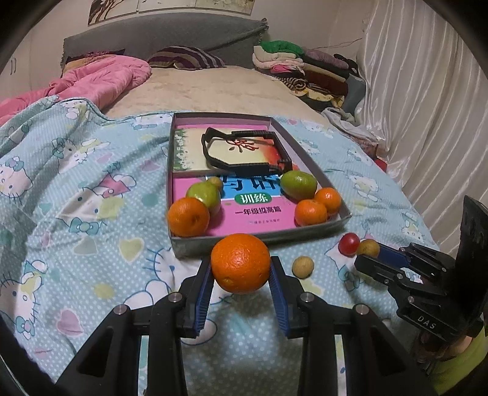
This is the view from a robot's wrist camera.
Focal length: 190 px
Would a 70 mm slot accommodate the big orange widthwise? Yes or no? Yes
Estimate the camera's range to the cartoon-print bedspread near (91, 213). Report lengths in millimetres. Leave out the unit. 174
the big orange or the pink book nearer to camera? big orange
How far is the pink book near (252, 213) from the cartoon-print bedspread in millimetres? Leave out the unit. 205
